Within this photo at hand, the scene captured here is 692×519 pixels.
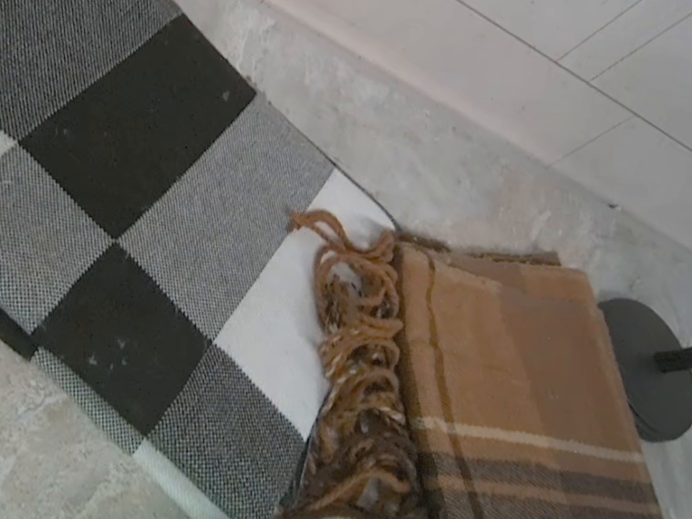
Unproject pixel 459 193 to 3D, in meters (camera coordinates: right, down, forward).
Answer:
(0.082, -0.051, 0.527)

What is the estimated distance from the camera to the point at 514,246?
1.795 feet

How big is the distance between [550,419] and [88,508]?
0.301 metres

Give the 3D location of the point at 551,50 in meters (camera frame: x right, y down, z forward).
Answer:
(0.159, -0.163, 0.552)

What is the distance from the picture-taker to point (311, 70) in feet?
1.551

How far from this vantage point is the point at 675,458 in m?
0.578

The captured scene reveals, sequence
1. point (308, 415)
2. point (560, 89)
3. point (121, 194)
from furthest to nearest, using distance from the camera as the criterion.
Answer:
1. point (560, 89)
2. point (308, 415)
3. point (121, 194)

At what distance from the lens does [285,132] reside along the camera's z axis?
405 mm

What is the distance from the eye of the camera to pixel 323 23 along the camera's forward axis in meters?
0.514

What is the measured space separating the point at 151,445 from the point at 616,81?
474 millimetres

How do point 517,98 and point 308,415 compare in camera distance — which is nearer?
point 308,415

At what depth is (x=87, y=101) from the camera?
1.059 ft

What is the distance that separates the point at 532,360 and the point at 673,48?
0.269 metres

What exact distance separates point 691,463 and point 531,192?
0.233m

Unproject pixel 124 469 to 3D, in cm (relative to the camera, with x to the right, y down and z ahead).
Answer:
(-11.4, 10.0, 30.1)

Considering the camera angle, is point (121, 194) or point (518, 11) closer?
point (121, 194)

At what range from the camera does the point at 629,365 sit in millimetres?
561

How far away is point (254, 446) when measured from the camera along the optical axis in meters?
0.328

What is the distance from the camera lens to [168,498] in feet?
1.021

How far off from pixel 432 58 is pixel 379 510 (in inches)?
13.76

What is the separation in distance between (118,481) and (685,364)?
0.464 metres

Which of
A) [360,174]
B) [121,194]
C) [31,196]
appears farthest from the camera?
[360,174]

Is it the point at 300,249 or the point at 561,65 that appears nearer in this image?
the point at 300,249
